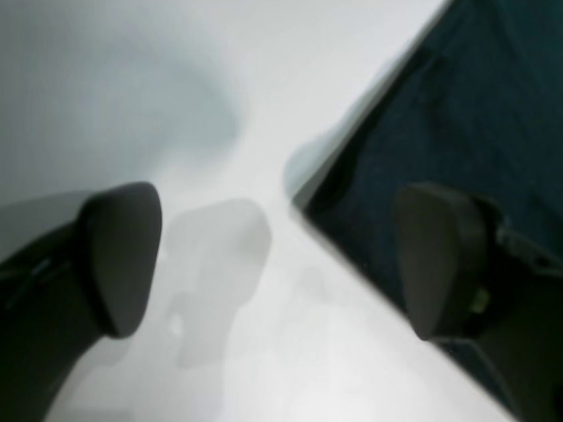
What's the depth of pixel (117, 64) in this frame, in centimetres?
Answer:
14.4 centimetres
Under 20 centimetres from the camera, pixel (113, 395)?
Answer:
yes
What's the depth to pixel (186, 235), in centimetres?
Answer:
14.8 centimetres
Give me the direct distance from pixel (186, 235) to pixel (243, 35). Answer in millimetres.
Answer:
95 millimetres
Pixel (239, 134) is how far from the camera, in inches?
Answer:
6.4 inches
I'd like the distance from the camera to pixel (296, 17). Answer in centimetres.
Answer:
18.0 centimetres
